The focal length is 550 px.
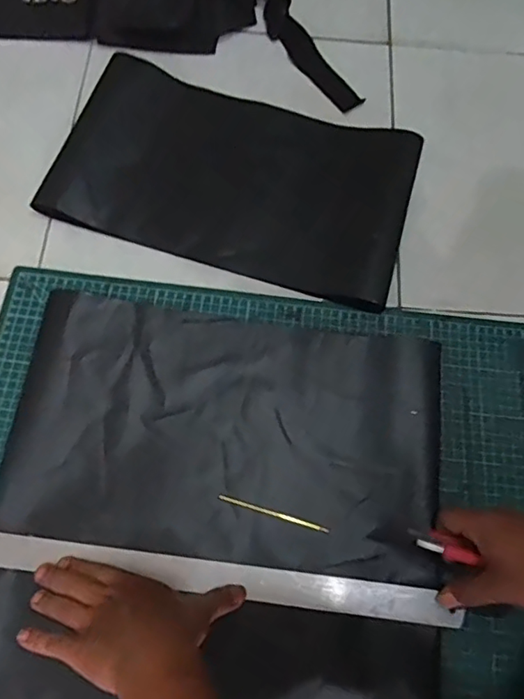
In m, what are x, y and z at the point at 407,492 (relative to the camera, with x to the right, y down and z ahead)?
(0.138, 0.135, 0.517)

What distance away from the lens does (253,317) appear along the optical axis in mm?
583

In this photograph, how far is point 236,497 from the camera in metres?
0.512

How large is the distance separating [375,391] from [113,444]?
260 mm

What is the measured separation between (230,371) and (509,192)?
1.458 ft

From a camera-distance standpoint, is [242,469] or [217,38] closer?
[242,469]

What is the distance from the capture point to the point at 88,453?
20.28 inches

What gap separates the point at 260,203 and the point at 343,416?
0.270 m

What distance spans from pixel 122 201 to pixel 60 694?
0.480m

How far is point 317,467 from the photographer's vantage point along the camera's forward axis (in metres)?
0.527

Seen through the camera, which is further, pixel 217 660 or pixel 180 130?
pixel 180 130

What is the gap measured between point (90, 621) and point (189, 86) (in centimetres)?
61.1

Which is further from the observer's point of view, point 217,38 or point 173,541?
point 217,38

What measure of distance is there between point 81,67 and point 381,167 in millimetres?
387

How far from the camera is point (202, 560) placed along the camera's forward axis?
49.3 cm

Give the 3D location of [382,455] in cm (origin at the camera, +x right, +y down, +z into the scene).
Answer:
(11.6, 10.3, 52.7)

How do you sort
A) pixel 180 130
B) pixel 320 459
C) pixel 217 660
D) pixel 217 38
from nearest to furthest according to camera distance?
pixel 217 660, pixel 320 459, pixel 180 130, pixel 217 38

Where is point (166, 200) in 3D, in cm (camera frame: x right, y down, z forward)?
(-10.8, -17.0, 62.1)

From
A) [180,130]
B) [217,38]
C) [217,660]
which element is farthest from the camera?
[217,38]

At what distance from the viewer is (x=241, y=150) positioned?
0.652 m

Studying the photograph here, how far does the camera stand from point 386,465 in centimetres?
52.4

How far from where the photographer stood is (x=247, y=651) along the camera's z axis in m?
0.470

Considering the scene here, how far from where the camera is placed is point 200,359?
1.800 feet
